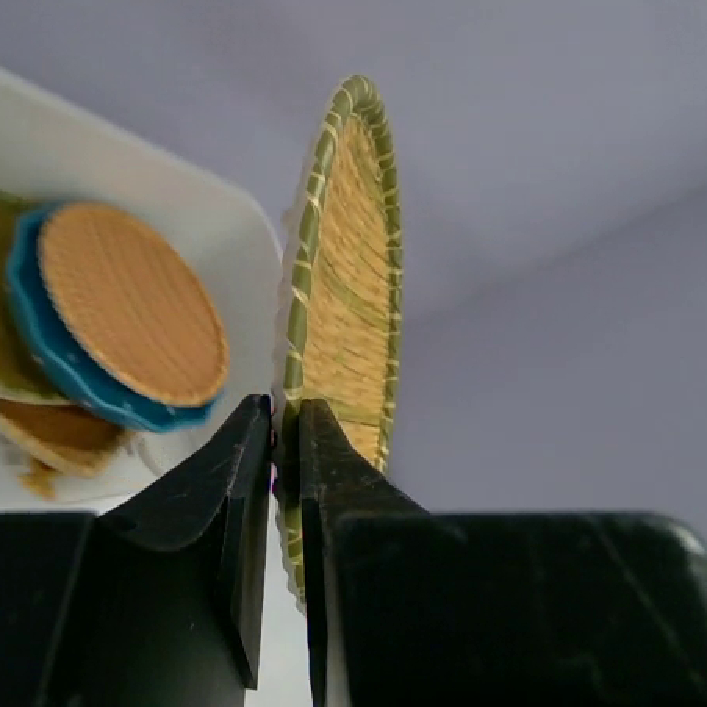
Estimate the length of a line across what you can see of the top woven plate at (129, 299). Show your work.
Actual size ≈ 16.7 cm
Edges: (52, 216), (216, 393)
Size in the image = √((216 - 52)² + (393 - 216)²) = 241 px
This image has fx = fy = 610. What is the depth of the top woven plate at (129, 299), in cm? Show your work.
Depth = focal length · actual size / size in the image = 610 · 16.7 / 241 = 42.3 cm
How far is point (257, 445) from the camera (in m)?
0.11
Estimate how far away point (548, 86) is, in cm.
63.0
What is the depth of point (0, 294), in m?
0.38
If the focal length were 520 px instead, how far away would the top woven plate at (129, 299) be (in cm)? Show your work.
Depth = focal length · actual size / size in the image = 520 · 16.7 / 241 = 36.0 cm
